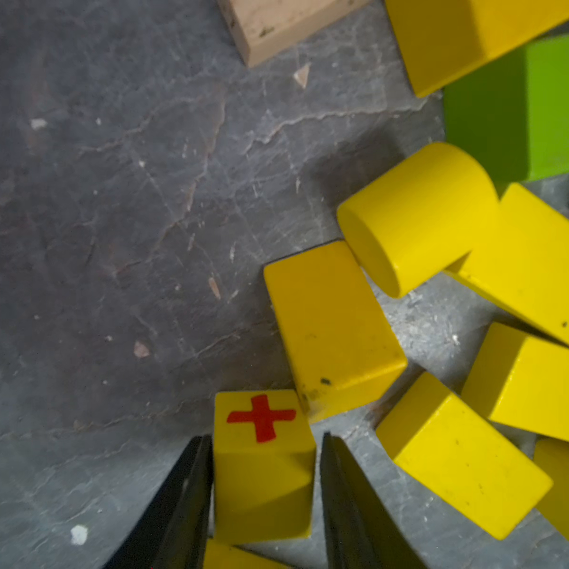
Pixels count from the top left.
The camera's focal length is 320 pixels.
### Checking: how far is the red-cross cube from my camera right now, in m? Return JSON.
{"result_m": 0.087}

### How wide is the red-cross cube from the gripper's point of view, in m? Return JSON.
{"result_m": 0.027}

